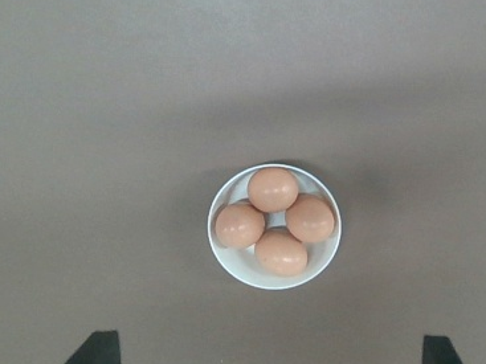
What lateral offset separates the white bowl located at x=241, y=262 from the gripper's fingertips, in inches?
2.0 in to the left.
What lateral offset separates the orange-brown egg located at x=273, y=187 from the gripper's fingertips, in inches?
0.8 in to the left.
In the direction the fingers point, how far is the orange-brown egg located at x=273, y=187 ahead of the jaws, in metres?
0.292 m.
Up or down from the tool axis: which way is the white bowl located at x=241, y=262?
Down.
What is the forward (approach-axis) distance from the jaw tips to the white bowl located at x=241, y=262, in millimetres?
308 mm.
